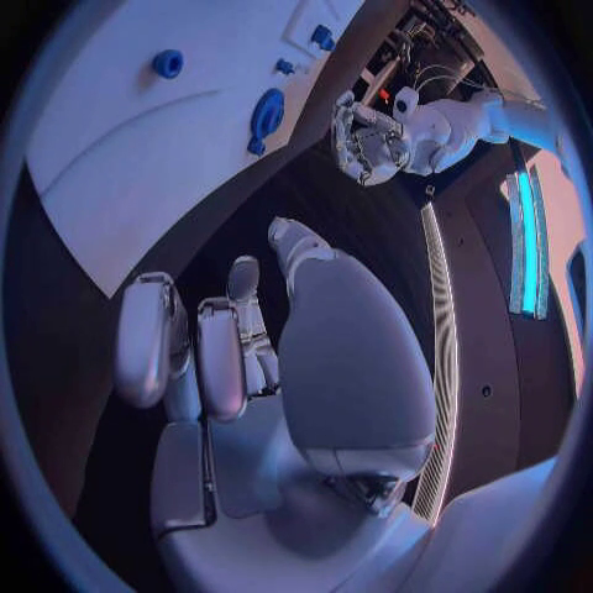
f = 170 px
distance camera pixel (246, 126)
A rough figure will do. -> The camera is 0.16 metres from pixel (246, 126).
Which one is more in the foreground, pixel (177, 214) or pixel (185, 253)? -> It looks like pixel (177, 214) is nearer.
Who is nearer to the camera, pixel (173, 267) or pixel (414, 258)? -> Pixel (173, 267) is nearer.
